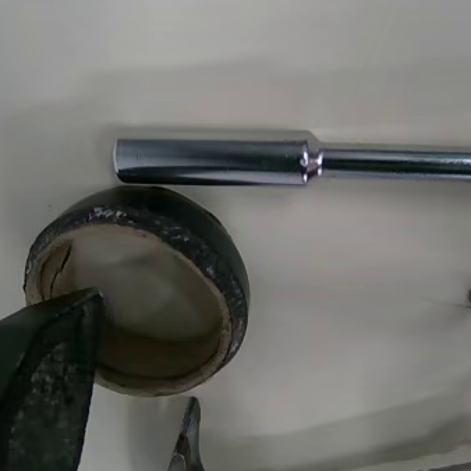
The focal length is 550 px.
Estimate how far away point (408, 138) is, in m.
0.088
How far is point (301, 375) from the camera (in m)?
0.113
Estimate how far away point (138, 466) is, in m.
0.132
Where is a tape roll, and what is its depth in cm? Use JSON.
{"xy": [153, 238], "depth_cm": 8.4}
